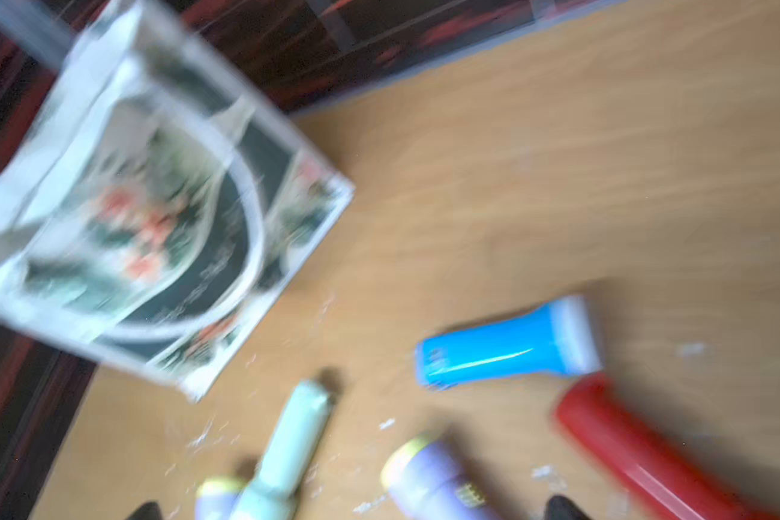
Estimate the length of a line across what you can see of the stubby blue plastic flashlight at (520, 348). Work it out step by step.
Physical size ≈ 11.9 cm
Edges: (415, 375), (595, 330)
Size in the image = √((595 - 415)² + (375 - 330)²) = 186 px
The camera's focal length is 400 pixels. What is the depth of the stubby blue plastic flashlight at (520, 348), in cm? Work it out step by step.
Depth = focal length · physical size / size in the image = 400 · 11.9 / 186 = 25.6 cm
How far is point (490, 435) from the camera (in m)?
0.283
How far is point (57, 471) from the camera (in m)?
0.591
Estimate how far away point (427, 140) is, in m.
0.437
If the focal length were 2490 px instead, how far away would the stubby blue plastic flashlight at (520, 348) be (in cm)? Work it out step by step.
Depth = focal length · physical size / size in the image = 2490 · 11.9 / 186 = 159.3 cm
